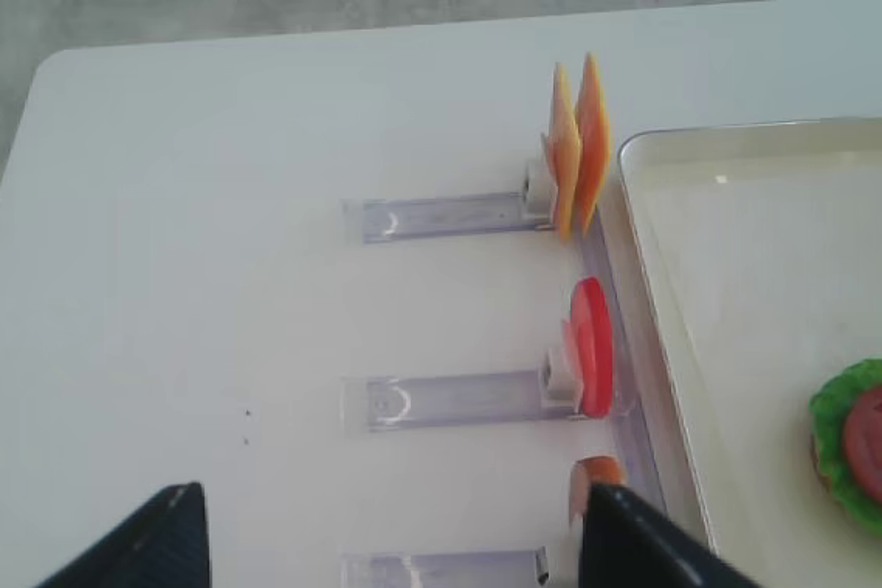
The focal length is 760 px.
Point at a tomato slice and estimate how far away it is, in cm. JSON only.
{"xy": [591, 317], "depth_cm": 40.6}
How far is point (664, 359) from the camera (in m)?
0.473
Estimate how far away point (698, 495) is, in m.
0.430
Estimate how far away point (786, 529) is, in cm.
42.4
